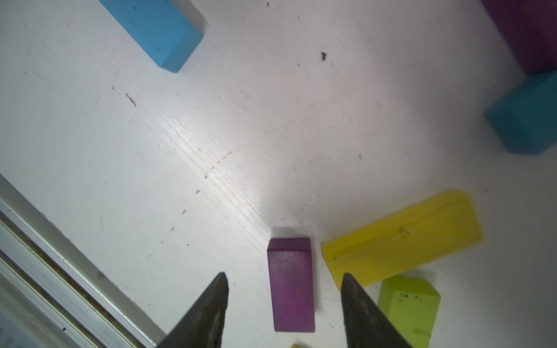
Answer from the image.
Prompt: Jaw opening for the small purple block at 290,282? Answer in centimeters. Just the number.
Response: 2.8

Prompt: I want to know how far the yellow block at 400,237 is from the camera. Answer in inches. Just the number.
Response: 4.6

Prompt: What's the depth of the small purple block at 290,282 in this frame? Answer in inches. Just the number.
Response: 5.0

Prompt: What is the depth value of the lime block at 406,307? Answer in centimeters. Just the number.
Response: 12.6

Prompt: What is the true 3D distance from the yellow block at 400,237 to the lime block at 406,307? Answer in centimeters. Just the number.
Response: 4.7

